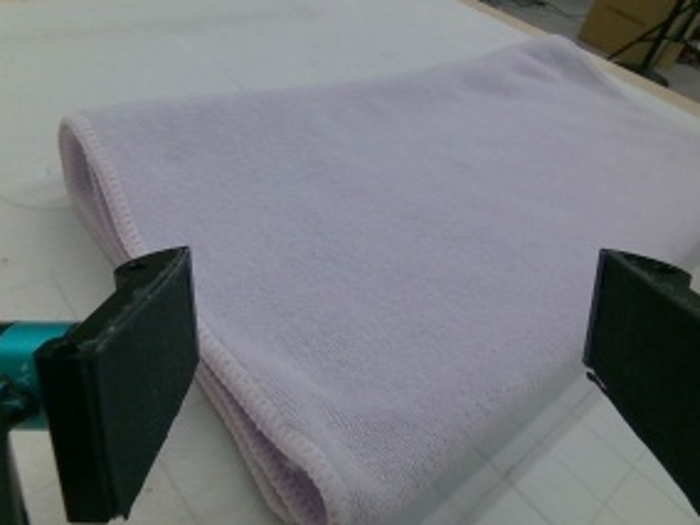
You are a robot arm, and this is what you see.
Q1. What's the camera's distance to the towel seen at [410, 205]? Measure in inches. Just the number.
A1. 9

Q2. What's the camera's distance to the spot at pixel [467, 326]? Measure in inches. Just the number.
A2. 7

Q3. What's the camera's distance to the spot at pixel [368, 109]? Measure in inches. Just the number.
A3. 11

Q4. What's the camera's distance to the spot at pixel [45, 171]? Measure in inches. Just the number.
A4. 9

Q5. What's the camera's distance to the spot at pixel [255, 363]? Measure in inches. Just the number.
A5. 6

